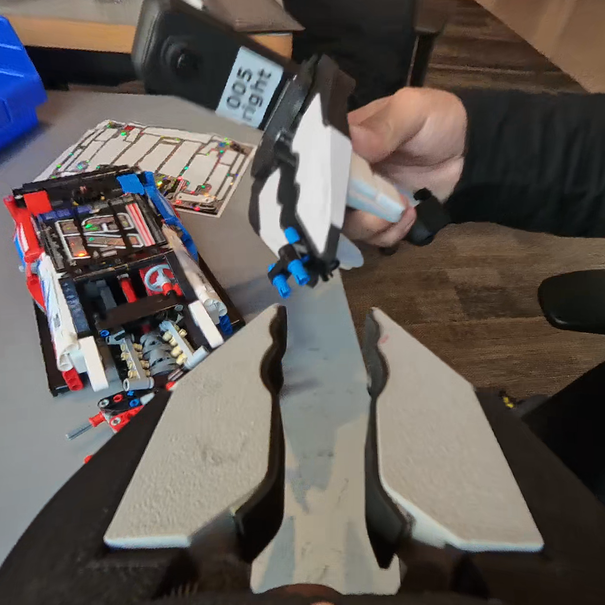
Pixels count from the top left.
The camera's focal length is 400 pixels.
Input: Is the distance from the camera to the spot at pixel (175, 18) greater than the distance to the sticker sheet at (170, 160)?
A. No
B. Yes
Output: A.
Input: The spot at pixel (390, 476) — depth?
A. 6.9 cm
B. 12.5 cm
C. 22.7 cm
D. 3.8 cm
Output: A.
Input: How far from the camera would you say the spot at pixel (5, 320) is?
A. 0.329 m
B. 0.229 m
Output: A.
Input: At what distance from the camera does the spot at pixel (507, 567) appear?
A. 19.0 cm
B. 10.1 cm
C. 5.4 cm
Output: C.
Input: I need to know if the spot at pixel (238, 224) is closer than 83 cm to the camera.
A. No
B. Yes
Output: B.
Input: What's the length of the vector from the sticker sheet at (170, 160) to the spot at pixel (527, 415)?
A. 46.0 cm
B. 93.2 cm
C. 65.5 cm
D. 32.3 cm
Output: A.
